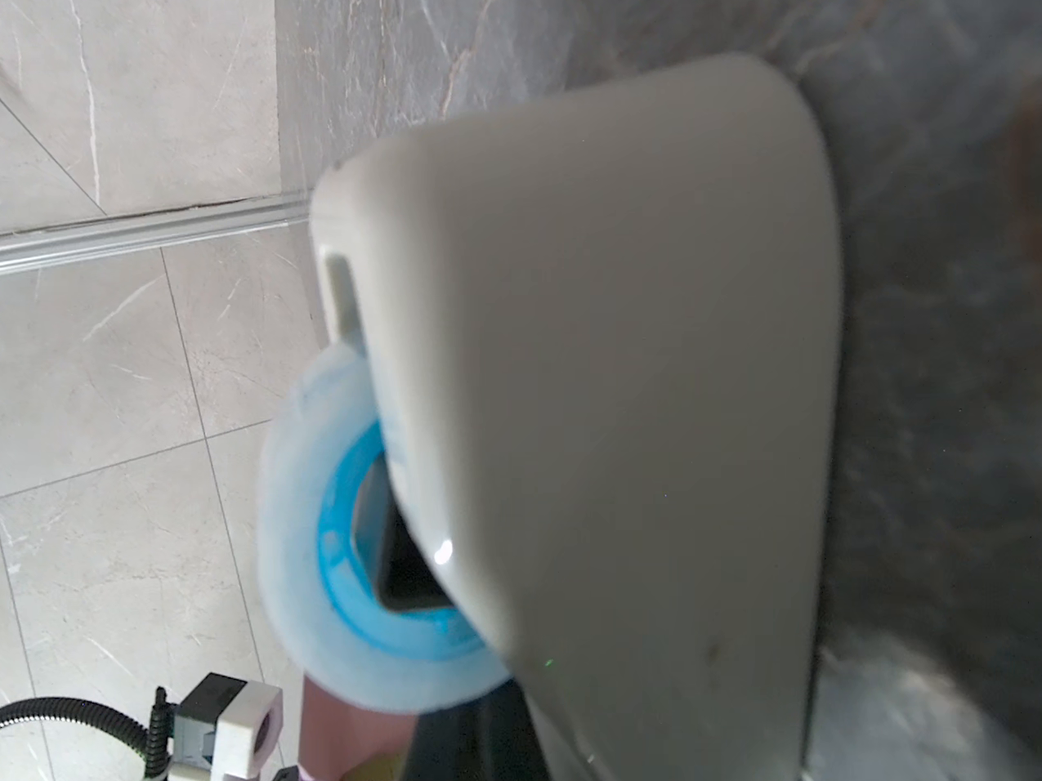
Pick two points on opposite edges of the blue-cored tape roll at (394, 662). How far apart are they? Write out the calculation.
True span ≈ 4.0 cm
Edge pixels: (281, 408), (419, 712)
Span in pixels = sqrt((419 - 281)^2 + (712 - 408)^2) = 334 px
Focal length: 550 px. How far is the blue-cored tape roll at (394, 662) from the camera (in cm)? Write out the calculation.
Distance = focal length * true span / span in pixels = 550 * 4.0 / 334 = 6.6 cm
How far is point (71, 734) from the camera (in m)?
0.683
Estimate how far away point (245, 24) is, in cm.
45.2
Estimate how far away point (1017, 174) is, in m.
0.045
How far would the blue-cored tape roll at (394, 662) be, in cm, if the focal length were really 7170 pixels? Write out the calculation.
Distance = focal length * true span / span in pixels = 7170 * 4.0 / 334 = 85.9 cm
